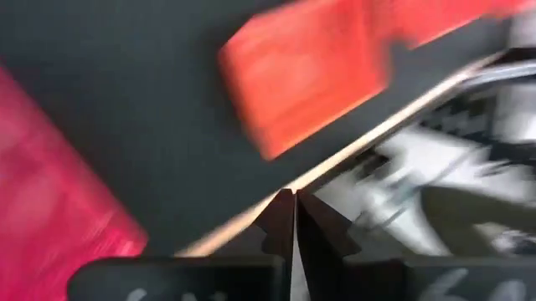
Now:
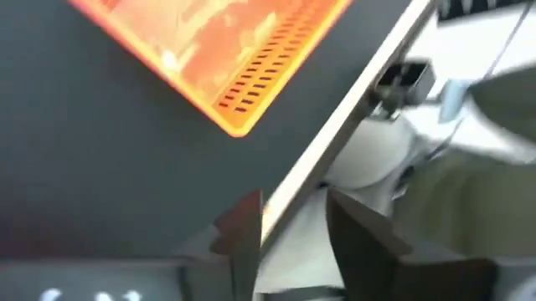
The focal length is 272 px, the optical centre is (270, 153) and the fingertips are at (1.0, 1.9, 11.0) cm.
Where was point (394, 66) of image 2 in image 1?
[369, 152]
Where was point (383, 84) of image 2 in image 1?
[357, 161]
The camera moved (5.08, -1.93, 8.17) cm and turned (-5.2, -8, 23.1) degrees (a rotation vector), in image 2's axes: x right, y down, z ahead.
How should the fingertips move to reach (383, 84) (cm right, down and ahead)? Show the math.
Same point in image 1: (357, 161)
Lens distortion: small
With the camera's turn undone = (357, 161) rotated by (5.2, 8, -23.1) degrees = (392, 92)
Parallax in x = 392 - 383 = 9 px, too small to triangulate
Depth ≈ 29.8 cm
Right of the camera = (x - centre x) * depth / focal length = (383 - 270) * 29.8 / 272 = 12.4 cm
Down from the camera = (y - centre y) * depth / focal length = (84 - 153) * 29.8 / 272 = -7.6 cm
Offset = (right, down, depth) - fingertips = (12.4, -7.6, 29.8) - (1.0, 1.9, 11.0) = (11.4, -9.5, 18.8) cm
Is that point where the fingertips would close? no
